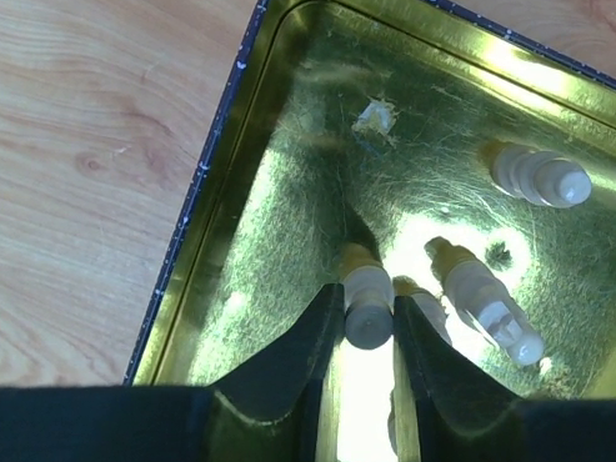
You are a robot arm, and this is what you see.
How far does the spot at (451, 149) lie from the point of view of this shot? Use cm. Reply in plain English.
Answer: Seen from the camera, the spot at (451, 149) lies at a depth of 16.5 centimetres.
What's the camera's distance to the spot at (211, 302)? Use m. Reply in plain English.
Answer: In camera coordinates, the spot at (211, 302) has a depth of 0.178 metres.
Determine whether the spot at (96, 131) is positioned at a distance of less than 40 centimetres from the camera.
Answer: Yes
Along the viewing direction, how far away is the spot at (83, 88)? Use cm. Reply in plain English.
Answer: The distance from the camera to the spot at (83, 88) is 16.6 centimetres.
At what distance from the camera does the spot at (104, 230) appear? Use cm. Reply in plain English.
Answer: In this image, the depth of the spot at (104, 230) is roughly 17.6 centimetres.
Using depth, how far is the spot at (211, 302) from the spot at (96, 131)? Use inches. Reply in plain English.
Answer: The distance separating the spot at (211, 302) and the spot at (96, 131) is roughly 2.5 inches.
